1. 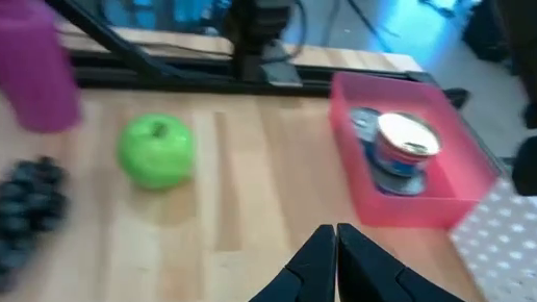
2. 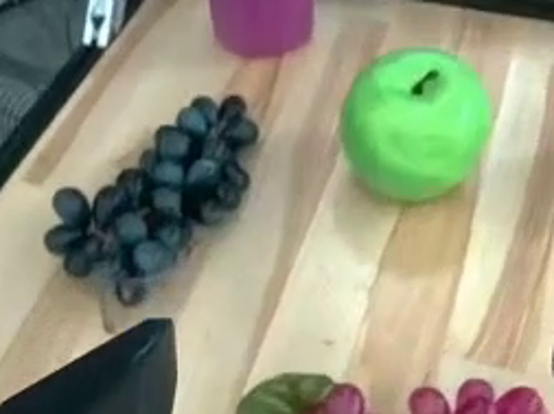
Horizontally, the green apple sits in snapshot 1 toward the left.
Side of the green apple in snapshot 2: right.
